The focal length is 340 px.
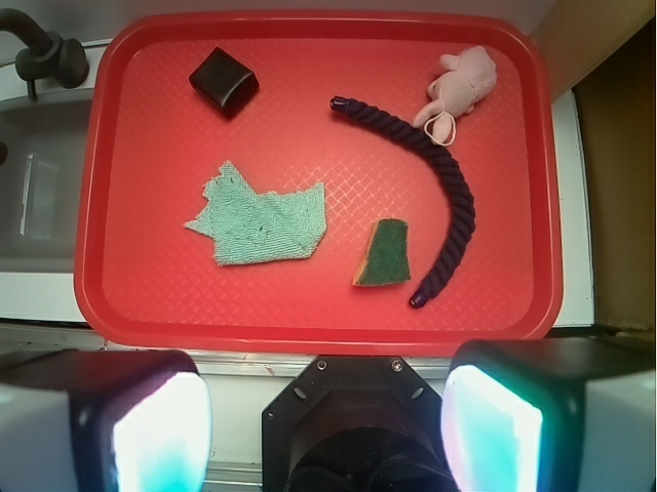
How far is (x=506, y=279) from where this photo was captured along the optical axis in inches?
11.26

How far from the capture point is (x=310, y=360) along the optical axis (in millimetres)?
284

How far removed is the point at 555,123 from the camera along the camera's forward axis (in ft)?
1.00

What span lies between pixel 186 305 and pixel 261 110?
0.625ft

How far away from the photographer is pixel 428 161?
30.0 cm

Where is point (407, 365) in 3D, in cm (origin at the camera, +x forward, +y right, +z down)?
(26.7, 7.5, 9.1)

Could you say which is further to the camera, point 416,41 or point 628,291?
point 416,41

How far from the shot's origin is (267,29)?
1.038 feet

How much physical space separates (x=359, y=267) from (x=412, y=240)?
0.178ft

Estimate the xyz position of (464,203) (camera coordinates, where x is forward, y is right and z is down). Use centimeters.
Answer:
(28.1, 12.8, -4.0)

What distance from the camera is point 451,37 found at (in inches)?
12.34

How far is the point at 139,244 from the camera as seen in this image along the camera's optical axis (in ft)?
0.99

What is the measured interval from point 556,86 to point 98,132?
416 mm

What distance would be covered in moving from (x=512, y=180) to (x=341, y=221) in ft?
0.53

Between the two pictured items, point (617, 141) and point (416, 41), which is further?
point (416, 41)

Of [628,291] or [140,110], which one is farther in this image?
[140,110]

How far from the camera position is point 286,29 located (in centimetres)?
31.5

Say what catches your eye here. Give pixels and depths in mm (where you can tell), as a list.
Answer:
- rope (459,190)
- tray (308,313): 289 mm
- sponge (385,254): 265 mm
- bunny (459,90): 281 mm
